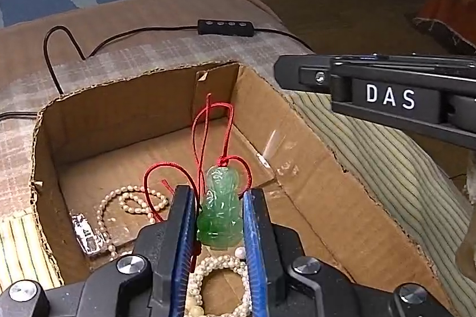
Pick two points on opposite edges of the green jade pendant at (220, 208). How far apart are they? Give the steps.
Real span ≈ 3.1 cm
Endpoints: (220, 167), (220, 250)
Span in pixels = 250 - 167 = 83 px
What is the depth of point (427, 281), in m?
0.166
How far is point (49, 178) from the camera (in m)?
0.207
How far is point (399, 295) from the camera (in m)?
0.063
